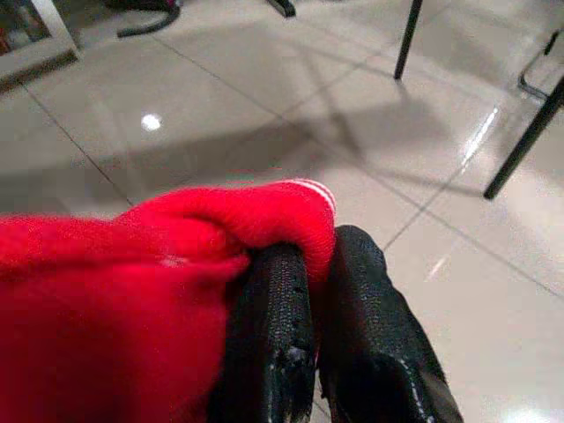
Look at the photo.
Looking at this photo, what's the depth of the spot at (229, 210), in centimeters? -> Maybe 7.5 cm.
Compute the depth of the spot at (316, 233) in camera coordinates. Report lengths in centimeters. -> Close to 7.3 cm.
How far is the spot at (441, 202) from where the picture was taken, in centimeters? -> The spot at (441, 202) sits about 92.8 cm away.
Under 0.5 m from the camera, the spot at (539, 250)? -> no
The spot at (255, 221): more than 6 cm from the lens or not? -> yes
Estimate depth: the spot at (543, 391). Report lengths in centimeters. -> It's roughly 67.7 cm from the lens.
